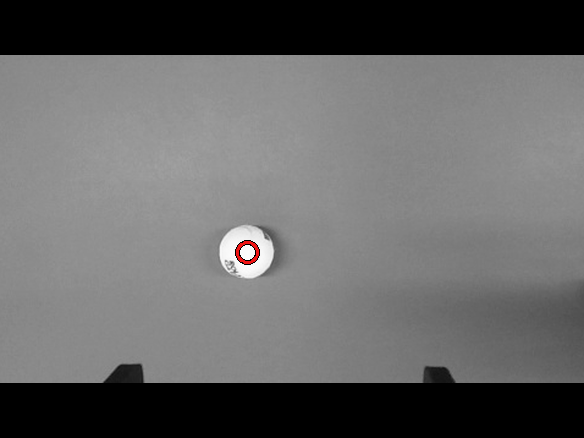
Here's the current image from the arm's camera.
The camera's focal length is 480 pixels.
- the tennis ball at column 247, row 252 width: 7.0 centimeters
